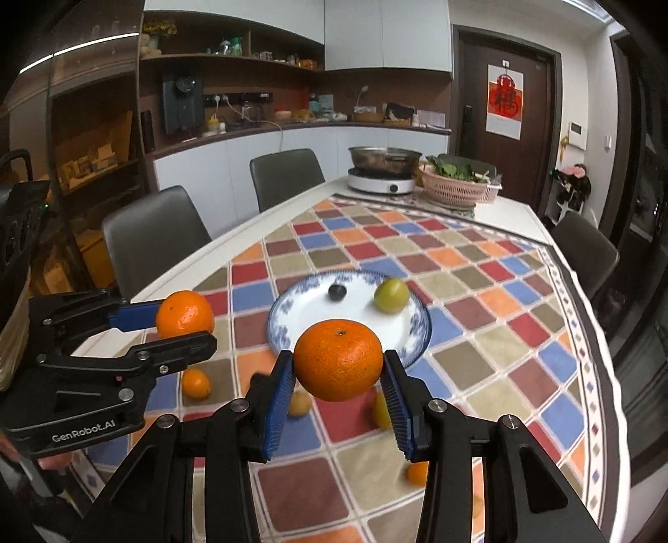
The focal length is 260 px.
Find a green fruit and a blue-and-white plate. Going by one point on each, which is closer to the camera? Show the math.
Green fruit: pixel (393, 295), depth ≈ 33.6 cm
Blue-and-white plate: pixel (304, 304), depth ≈ 37.4 cm
Comparison: 33.6 < 37.4
Answer: green fruit
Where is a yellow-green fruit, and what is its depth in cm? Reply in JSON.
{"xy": [381, 415], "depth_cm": 20.9}
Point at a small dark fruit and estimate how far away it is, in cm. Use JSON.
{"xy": [337, 293], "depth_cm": 37.4}
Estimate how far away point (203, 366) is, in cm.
28.6
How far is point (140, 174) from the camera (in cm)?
79.0
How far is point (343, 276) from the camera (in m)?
0.421
